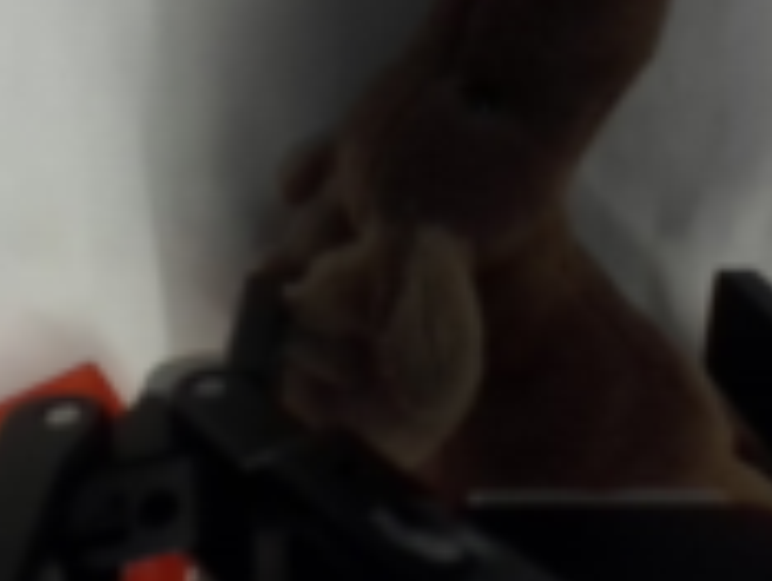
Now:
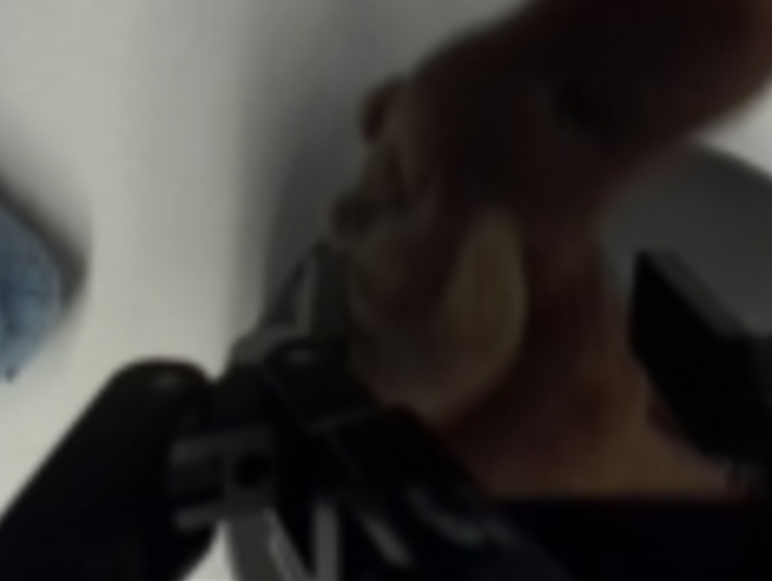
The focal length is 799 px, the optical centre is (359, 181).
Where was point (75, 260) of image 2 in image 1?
out of view
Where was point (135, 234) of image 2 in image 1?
out of view
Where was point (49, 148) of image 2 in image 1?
out of view
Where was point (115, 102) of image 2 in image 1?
out of view
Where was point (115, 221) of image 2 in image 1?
out of view
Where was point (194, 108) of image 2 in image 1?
out of view
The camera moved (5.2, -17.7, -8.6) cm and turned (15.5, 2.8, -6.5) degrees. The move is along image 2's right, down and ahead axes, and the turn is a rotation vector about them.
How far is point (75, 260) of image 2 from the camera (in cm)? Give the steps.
Same point in image 1: out of view, so can't triangulate
Depth: about 25.2 cm
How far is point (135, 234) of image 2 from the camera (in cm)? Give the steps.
Same point in image 1: out of view, so can't triangulate
Depth: about 25.2 cm
